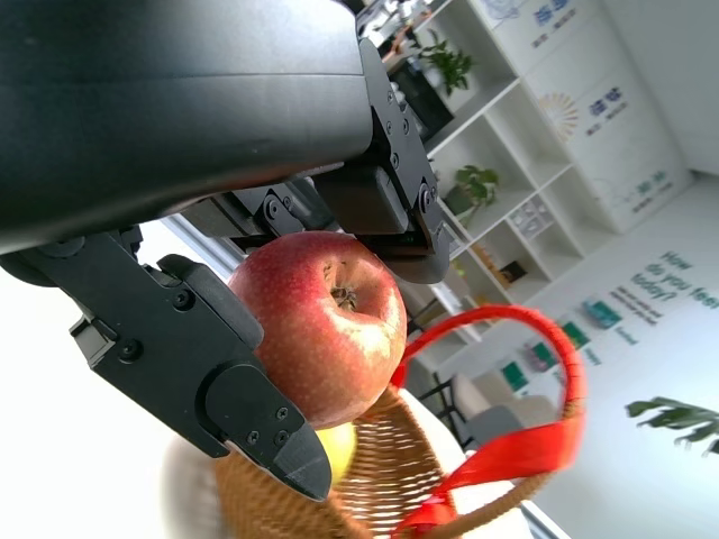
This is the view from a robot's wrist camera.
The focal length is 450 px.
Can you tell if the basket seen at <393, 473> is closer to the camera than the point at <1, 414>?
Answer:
no
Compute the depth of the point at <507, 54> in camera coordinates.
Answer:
approximately 3.17 m
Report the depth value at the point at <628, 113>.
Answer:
approximately 3.35 m
